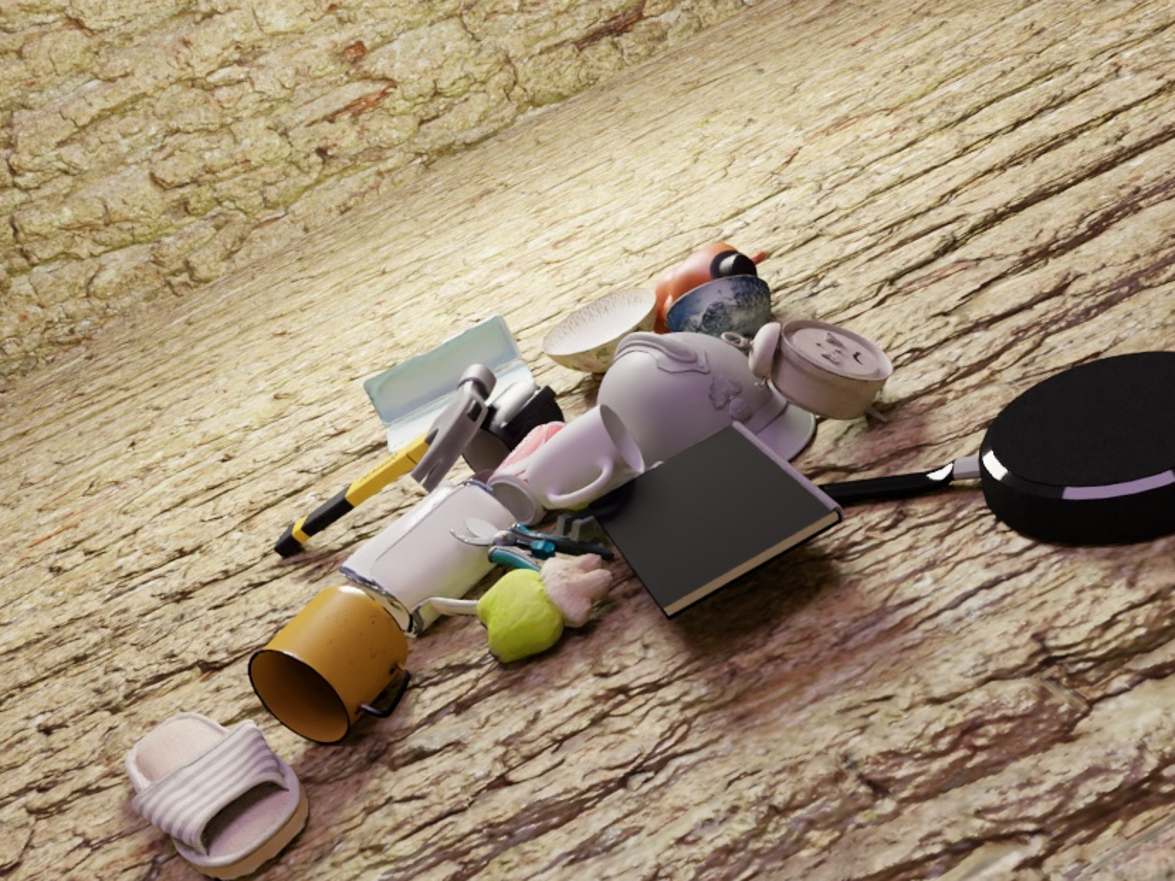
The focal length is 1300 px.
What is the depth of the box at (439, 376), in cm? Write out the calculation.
Edges: (377, 415), (518, 345)
Actual size ≈ 19.3 cm
Size in the image = √((518 - 377)² + (415 - 345)²) = 157 px
Depth = focal length · actual size / size in the image = 1300 · 19.3 / 157 = 159.8 cm
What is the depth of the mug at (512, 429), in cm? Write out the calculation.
Edges: (463, 458), (553, 391)
Actual size ≈ 11.7 cm
Size in the image = √((553 - 463)² + (458 - 391)²) = 112 px
Depth = focal length · actual size / size in the image = 1300 · 11.7 / 112 = 135.8 cm
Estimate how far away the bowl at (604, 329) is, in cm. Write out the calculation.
Edges: (560, 366), (648, 288)
Actual size ≈ 13.5 cm
Size in the image = √((648 - 560)² + (366 - 288)²) = 118 px
Depth = focal length · actual size / size in the image = 1300 · 13.5 / 118 = 148.7 cm
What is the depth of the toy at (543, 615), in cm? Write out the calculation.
Edges: (480, 621), (612, 573)
Actual size ≈ 11.6 cm
Size in the image = √((612 - 480)² + (621 - 573)²) = 140 px
Depth = focal length · actual size / size in the image = 1300 · 11.6 / 140 = 107.7 cm
